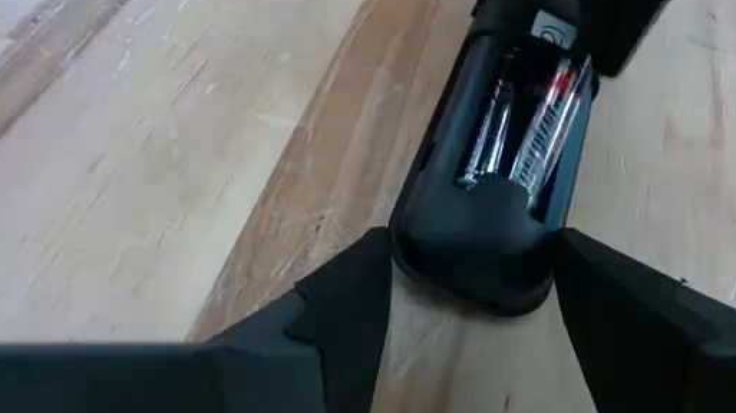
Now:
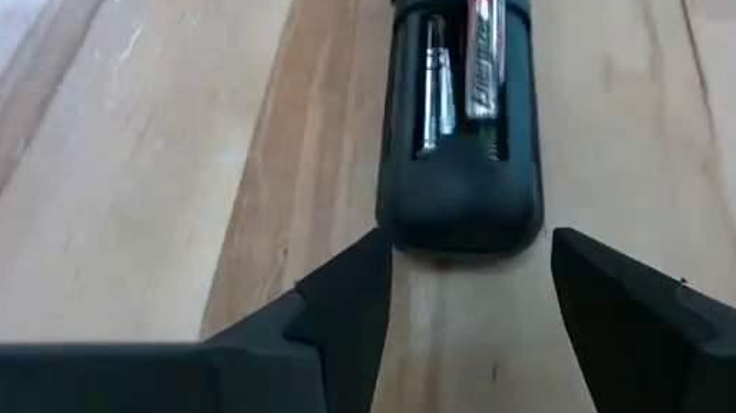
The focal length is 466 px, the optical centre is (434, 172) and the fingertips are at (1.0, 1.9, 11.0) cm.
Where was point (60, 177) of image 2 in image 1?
[102, 97]
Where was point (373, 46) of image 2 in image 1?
[443, 49]
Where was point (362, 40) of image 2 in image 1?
[432, 43]
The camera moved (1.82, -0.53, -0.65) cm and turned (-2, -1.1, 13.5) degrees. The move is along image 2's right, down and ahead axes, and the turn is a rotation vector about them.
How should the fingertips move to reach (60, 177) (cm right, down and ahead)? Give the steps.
Match in image 1: (102, 97)
Lens distortion: small
Without the rotation = (102, 97) rotated by (2, 1.1, -13.5) degrees = (104, 159)
Shift in x = 104 - 60 = 44 px
Pixels from centre = 104 - 434 = -330 px
Depth = (focal length * move right - pixels from centre * move ahead) / shift = (466 * 1.82 - (-330) * (-0.65)) / 44 = (848.12 - 214.5) / 44 = 633.62 / 44 = 14.4 cm
Right of the camera: about -11.7 cm
Down from the camera: about 0.1 cm
Offset = (right, down, depth) - fingertips = (-11.7, 0.1, 14.4) - (1.0, 1.9, 11.0) = (-12.7, -1.8, 3.4) cm
Between the fingers? no
